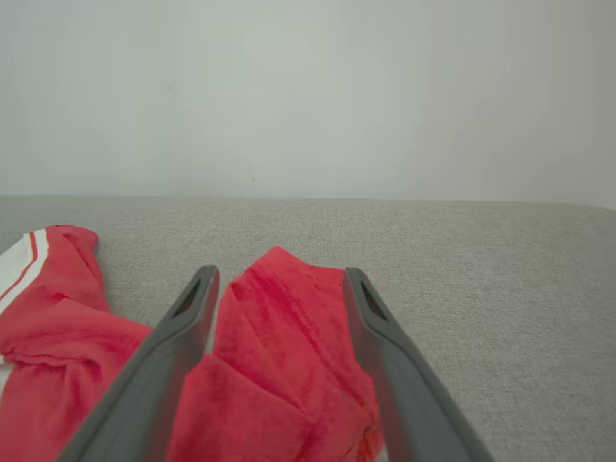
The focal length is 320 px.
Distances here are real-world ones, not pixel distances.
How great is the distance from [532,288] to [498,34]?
400 millimetres

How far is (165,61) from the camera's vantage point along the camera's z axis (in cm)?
48.9

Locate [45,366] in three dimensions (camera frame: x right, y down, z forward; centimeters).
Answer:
(-12.1, 6.3, 13.4)

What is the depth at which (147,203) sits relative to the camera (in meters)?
0.353

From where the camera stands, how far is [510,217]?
1.095 ft

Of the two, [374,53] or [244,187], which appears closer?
[374,53]

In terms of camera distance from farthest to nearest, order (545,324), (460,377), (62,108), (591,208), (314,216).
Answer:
1. (62,108)
2. (591,208)
3. (314,216)
4. (545,324)
5. (460,377)

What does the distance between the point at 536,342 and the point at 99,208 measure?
41.1 cm

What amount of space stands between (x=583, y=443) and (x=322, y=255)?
18.4cm

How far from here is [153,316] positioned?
0.208 meters

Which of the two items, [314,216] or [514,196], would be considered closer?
[314,216]

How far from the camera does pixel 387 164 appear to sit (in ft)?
1.967

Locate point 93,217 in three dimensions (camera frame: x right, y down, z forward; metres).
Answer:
(-0.229, -0.014, 0.318)

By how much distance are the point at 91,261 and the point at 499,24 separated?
0.576m

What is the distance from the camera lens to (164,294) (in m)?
0.224

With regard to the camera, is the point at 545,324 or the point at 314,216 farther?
the point at 314,216

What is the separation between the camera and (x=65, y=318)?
14.3cm

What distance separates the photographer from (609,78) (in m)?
0.483

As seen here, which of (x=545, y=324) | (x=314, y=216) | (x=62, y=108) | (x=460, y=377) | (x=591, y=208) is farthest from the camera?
(x=62, y=108)

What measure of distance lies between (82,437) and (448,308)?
0.219m

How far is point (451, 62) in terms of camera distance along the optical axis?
0.483m

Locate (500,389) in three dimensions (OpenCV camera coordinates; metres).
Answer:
(0.104, 0.086, 0.177)

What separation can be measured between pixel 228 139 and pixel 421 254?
431mm
